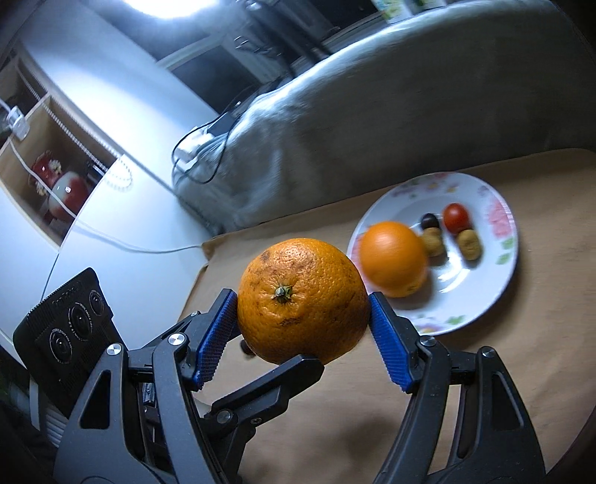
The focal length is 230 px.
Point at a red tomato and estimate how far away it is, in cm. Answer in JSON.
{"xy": [456, 216], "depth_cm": 18.0}
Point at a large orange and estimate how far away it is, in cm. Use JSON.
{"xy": [302, 302], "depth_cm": 9.3}
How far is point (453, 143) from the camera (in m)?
0.194
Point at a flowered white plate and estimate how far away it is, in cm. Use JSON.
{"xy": [484, 298], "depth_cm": 12.9}
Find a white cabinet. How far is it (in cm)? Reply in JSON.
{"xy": [112, 186], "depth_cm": 42.8}
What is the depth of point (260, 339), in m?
0.094
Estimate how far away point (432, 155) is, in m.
0.219
